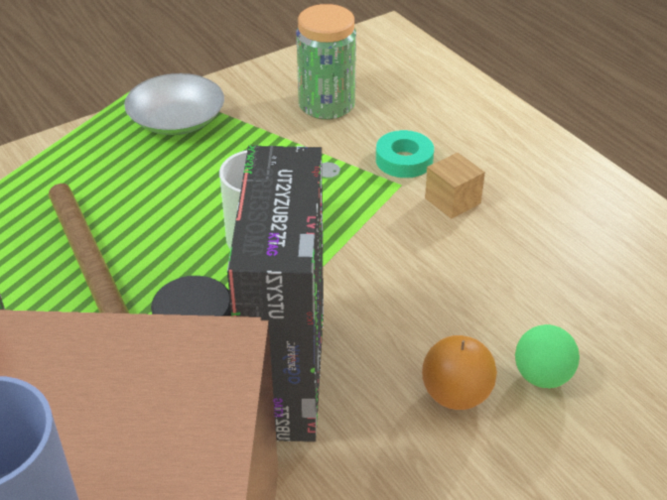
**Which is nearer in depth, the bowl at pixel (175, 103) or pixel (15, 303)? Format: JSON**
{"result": "pixel (15, 303)"}

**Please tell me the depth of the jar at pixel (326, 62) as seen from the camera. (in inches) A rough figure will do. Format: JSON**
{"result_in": 45}

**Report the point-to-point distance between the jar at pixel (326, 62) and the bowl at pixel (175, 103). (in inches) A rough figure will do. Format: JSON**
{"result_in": 8}

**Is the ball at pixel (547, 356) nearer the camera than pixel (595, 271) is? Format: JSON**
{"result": true}

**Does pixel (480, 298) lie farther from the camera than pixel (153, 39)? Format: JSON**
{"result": false}

